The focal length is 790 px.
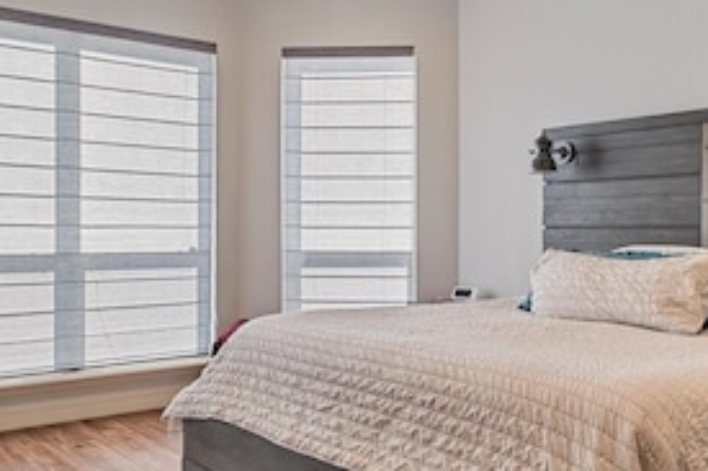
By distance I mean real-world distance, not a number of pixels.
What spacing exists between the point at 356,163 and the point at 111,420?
2.09m

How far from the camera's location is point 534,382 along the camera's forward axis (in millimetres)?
1747

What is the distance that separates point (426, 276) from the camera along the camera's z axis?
489 cm

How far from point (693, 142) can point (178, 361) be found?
3143 millimetres

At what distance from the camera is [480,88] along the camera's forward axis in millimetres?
4748

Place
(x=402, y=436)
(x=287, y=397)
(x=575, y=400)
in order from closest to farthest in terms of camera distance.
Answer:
1. (x=575, y=400)
2. (x=402, y=436)
3. (x=287, y=397)

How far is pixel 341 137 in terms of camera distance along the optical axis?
16.4 feet

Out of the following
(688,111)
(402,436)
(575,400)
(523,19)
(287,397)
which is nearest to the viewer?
(575,400)

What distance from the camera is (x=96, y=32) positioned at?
4528 millimetres

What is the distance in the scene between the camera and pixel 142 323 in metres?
4.74

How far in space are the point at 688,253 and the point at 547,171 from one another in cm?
115

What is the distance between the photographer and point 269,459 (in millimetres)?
2554

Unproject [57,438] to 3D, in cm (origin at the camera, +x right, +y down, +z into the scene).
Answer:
(-153, 105, 415)

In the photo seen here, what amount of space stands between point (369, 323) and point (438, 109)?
8.24ft

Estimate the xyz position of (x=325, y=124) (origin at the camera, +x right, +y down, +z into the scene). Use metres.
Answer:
(-0.17, -0.70, 5.00)

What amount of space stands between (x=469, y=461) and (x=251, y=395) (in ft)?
3.32

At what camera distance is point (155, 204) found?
4.79m

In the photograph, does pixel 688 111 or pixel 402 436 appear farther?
pixel 688 111

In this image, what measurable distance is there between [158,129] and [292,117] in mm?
821

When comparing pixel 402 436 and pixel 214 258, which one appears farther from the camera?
pixel 214 258

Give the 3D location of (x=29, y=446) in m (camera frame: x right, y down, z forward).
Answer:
(-1.61, 1.06, 4.01)

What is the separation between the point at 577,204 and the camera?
13.3ft

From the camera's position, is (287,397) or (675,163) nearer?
(287,397)
